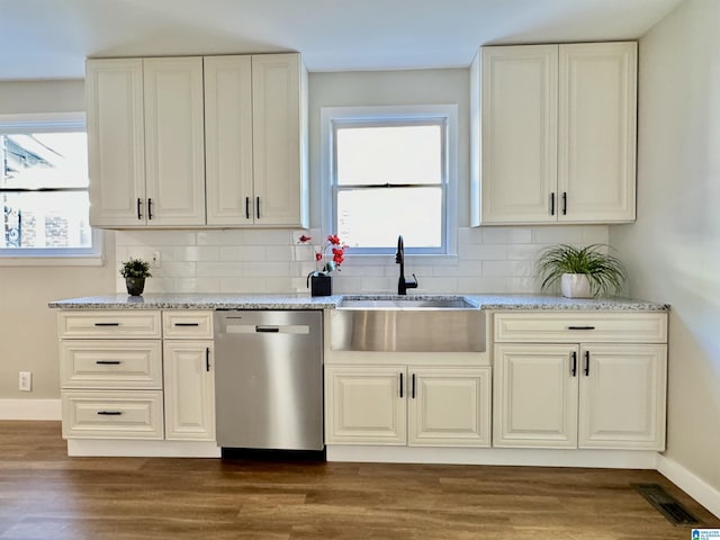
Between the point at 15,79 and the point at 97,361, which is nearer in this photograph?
the point at 97,361

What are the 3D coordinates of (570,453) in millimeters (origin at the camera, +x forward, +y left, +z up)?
(2201, -1138, -993)

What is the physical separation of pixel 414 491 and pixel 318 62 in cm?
255

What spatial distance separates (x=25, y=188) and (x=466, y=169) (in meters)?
3.13

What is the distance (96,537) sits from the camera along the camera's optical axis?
1.67 meters

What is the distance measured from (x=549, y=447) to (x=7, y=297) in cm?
366

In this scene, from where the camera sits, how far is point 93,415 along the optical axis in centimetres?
229

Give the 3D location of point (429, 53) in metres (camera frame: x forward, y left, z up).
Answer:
(2.52, -0.43, 1.34)

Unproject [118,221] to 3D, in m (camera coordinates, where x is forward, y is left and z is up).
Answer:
(2.53, 1.50, 0.30)

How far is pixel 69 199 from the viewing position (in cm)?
293

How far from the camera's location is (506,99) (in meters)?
2.40

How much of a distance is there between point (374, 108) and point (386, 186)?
52 centimetres

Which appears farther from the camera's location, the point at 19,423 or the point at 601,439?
the point at 19,423

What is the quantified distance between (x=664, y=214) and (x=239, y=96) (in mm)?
2468

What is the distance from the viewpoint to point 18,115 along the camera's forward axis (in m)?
2.88

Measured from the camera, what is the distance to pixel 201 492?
1986mm

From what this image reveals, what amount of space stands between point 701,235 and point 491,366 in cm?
114

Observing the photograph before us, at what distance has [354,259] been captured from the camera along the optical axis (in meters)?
2.81

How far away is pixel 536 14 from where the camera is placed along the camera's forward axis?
2094 millimetres

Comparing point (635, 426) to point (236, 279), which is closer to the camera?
point (635, 426)

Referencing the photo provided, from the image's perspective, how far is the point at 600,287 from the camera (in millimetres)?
2566
